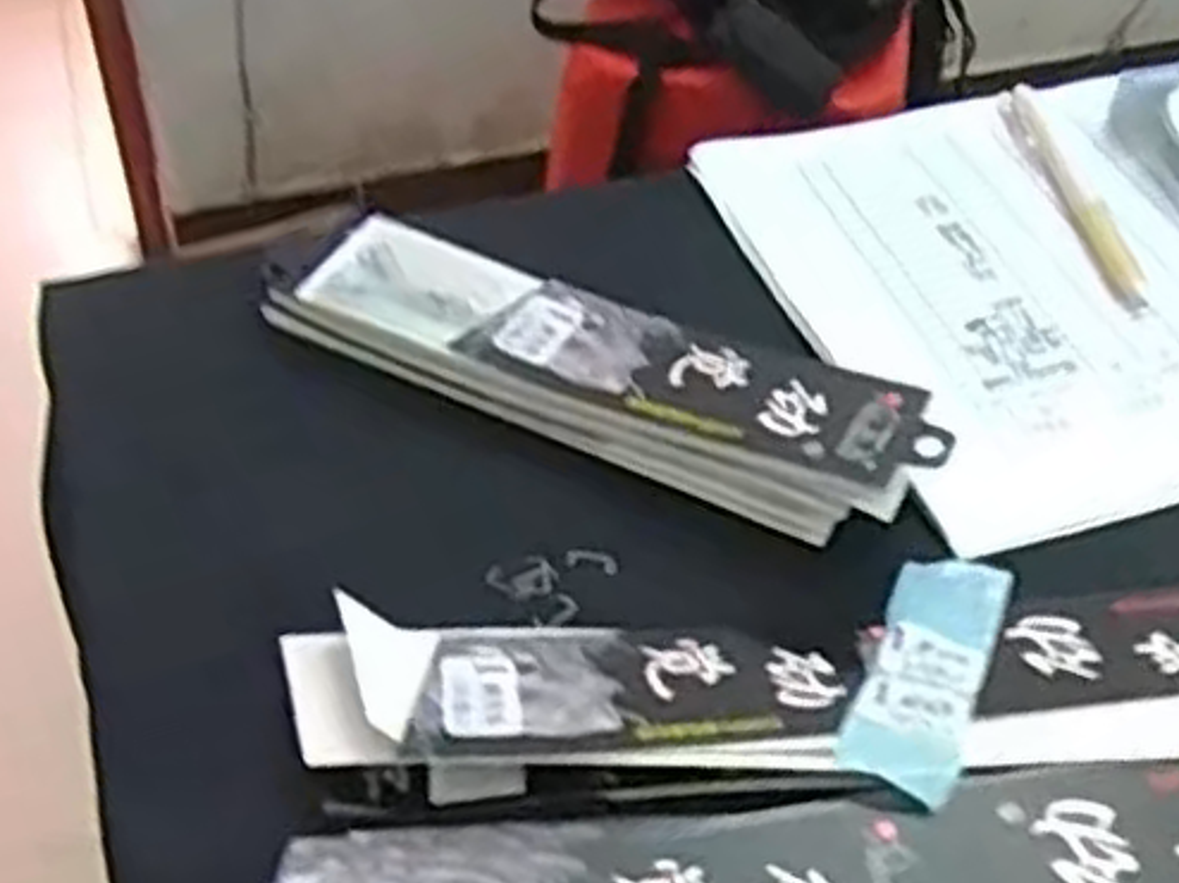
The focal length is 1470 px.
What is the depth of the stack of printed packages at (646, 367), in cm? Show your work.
Edge pixels: (269, 274), (905, 478)
True size parallel to the image plane ≈ 21.3 cm
Apparent size = √((905 - 269)² + (478 - 274)²) = 668 px
Depth = focal length × true size / apparent size = 1470 × 21.3 / 668 = 46.9 cm
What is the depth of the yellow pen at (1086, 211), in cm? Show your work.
Edge pixels: (1014, 88), (1142, 308)
True size parallel to the image plane ≈ 9.7 cm
Apparent size = √((1142 - 1014)² + (308 - 88)²) = 255 px
Depth = focal length × true size / apparent size = 1470 × 9.7 / 255 = 55.9 cm
